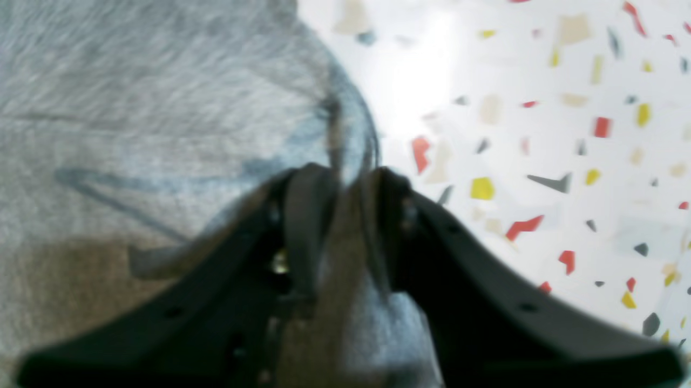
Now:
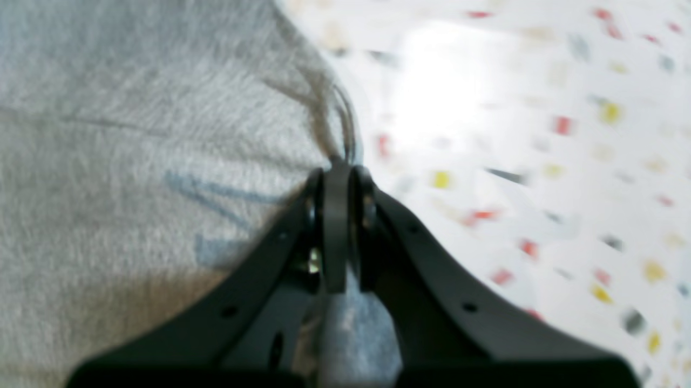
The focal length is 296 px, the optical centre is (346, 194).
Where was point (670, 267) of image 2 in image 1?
[686, 269]
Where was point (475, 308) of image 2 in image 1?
on the gripper
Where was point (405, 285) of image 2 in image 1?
on the gripper
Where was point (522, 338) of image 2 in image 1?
on the gripper
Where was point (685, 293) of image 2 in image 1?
out of view
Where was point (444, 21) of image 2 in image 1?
out of view
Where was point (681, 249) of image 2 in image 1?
out of view
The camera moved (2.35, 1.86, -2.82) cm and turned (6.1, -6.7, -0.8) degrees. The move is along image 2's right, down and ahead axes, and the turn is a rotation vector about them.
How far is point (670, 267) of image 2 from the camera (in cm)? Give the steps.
In image 1: (686, 269)
Lens distortion: too large to triangulate
Depth by eye: about 15.3 cm
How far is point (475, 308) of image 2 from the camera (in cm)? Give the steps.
In image 1: it moves with the camera, so can't triangulate
Depth by eye: about 5.8 cm
